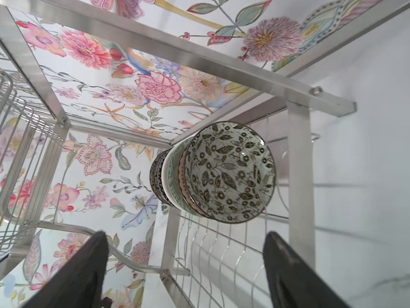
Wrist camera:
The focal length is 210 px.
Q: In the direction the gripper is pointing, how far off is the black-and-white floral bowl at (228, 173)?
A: 179 mm.
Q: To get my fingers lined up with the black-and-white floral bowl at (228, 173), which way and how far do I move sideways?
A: Right: 62 mm.
